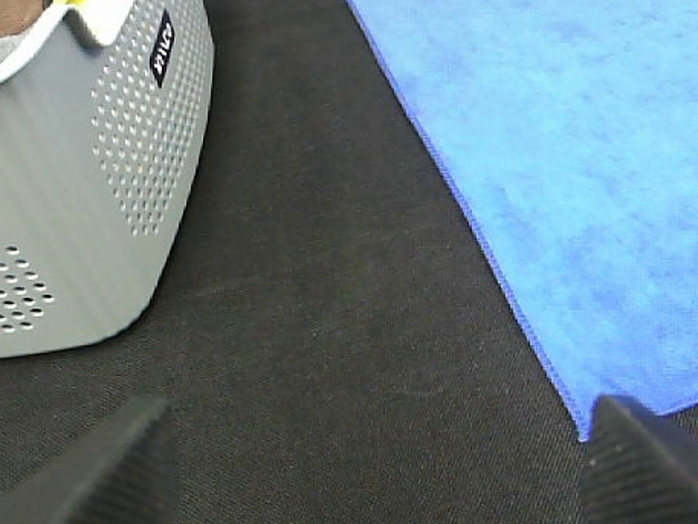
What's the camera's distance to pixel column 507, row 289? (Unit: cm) 44.9
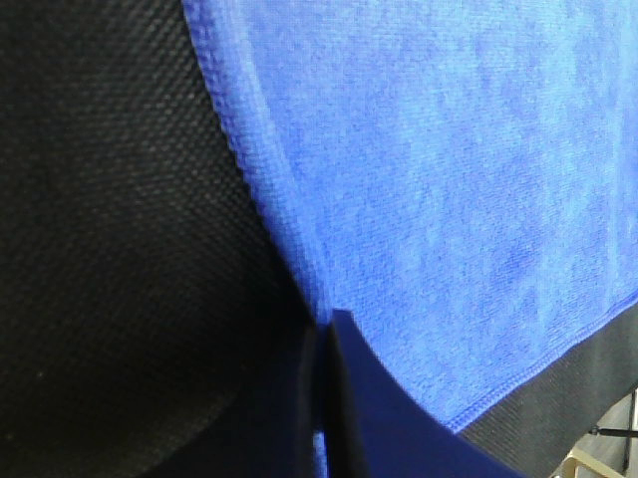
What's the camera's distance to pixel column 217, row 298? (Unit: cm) 10.7
